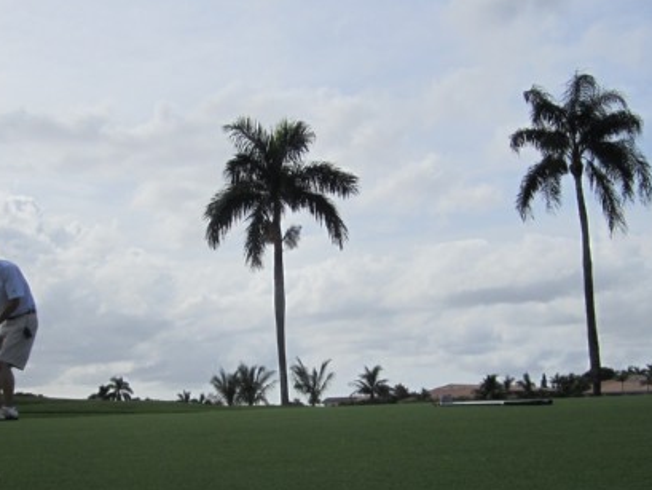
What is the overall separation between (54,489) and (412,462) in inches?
74.6

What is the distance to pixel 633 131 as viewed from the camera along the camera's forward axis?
27556 millimetres

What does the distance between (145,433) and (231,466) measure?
257cm

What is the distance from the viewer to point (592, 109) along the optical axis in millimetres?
27581

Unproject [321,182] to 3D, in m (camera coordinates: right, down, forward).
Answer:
(-0.19, -2.17, 30.74)

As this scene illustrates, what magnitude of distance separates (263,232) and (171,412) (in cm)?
1740

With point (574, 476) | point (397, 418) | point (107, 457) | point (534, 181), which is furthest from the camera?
point (534, 181)

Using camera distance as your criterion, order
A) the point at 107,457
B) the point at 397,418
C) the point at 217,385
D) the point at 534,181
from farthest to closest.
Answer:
the point at 217,385, the point at 534,181, the point at 397,418, the point at 107,457

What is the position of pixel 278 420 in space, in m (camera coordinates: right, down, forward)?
(-0.50, 1.81, 8.85)

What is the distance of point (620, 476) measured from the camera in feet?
13.1

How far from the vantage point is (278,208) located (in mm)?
30069

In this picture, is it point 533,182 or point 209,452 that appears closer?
point 209,452

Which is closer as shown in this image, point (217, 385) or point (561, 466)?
point (561, 466)

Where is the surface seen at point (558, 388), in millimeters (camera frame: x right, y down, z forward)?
(11535, 7167, 43341)

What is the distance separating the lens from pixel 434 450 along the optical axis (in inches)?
202

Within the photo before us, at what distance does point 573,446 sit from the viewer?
16.8ft

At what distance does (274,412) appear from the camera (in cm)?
1172

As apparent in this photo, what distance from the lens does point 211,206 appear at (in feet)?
98.1

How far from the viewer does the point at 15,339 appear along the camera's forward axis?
8745 millimetres

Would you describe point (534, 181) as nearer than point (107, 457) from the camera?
No

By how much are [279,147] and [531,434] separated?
25.5m

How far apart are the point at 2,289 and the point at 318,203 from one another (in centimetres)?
2211

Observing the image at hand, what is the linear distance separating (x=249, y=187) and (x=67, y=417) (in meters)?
19.9
